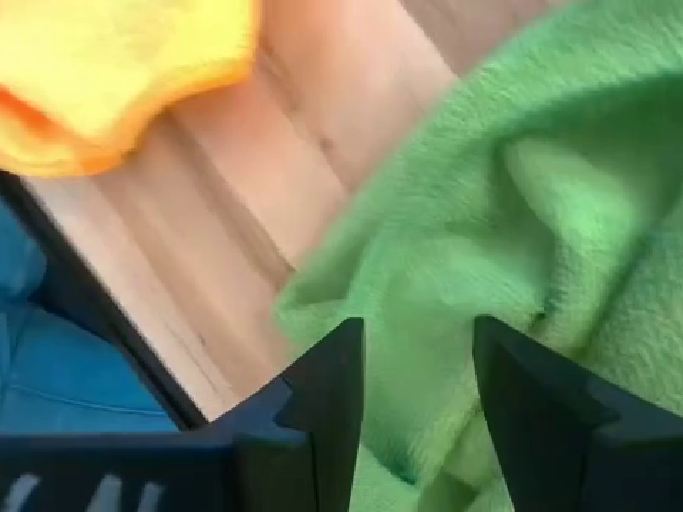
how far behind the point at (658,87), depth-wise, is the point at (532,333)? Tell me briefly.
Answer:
2.0 centimetres.
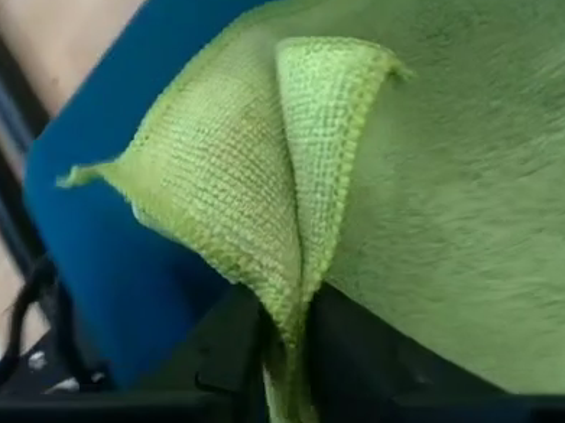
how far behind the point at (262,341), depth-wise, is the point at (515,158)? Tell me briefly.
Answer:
2.5 centimetres.
